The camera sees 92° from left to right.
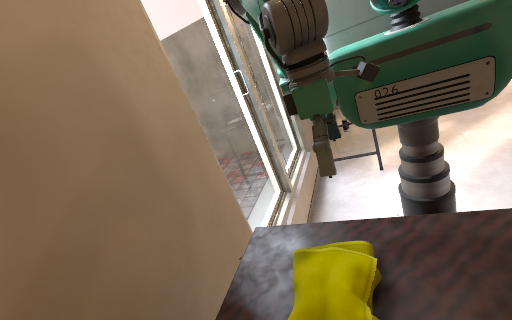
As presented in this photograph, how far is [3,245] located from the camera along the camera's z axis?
38.0 centimetres

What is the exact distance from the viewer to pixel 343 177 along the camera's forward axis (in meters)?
2.224

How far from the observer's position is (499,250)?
320 mm

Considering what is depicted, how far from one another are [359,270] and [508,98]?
3.151 meters

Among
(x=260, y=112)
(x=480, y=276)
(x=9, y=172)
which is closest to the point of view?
(x=480, y=276)

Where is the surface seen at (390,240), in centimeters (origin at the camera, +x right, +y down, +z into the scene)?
(21.4, 12.8, 39.4)

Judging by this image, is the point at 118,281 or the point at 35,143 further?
the point at 118,281

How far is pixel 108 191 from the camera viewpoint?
54.0 cm

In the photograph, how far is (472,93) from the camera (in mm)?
598

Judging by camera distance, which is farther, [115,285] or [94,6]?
[94,6]

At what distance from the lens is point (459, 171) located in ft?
5.758

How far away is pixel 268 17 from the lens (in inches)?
12.92

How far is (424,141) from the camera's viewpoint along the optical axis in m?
0.736

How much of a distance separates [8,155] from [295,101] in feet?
1.548

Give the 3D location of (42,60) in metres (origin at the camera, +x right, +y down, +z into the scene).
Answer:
(-0.409, -0.191, 0.473)

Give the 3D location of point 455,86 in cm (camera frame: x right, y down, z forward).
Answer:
(48.3, -17.8, 59.9)

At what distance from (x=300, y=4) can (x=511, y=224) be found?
0.416 meters

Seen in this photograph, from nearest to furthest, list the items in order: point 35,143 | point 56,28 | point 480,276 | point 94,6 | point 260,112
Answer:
1. point 480,276
2. point 35,143
3. point 56,28
4. point 94,6
5. point 260,112

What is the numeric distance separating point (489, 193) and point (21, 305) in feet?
6.891

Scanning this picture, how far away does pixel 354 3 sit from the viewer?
0.746m

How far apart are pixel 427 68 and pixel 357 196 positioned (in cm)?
146.4

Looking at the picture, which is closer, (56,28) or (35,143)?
(35,143)

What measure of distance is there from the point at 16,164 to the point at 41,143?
0.174ft
